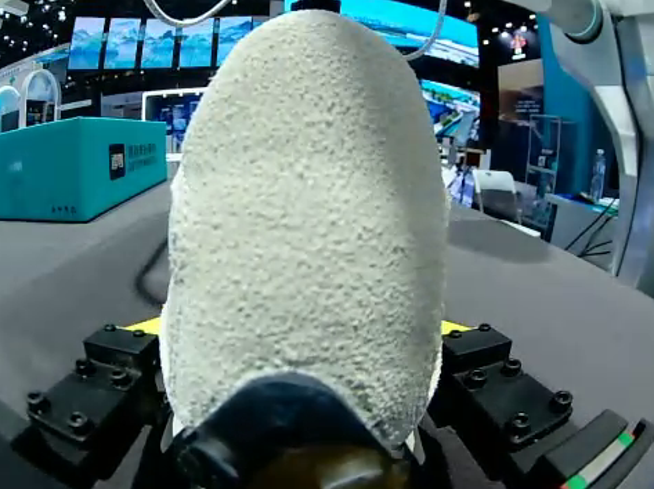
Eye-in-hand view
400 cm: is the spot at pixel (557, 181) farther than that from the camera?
no

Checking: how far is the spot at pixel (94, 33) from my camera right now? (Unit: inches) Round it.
109 in

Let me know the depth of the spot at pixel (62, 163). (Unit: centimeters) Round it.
25 cm

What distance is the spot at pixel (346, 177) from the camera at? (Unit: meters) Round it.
0.06 m

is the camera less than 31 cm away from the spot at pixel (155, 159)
no

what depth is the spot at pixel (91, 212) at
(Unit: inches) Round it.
12 in

